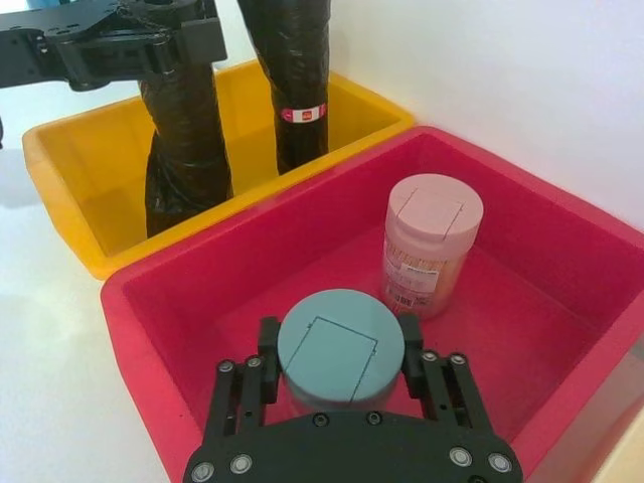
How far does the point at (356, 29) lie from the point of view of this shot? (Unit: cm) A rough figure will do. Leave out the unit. 31
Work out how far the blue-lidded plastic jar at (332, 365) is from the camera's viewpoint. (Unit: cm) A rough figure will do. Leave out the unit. 14
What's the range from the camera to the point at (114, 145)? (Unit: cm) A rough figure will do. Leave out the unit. 33
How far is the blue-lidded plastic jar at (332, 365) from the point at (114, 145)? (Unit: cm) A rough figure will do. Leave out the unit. 28
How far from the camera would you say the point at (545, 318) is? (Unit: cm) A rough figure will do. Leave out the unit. 25
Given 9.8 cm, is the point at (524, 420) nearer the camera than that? No.
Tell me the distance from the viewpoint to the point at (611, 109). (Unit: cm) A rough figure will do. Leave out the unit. 20
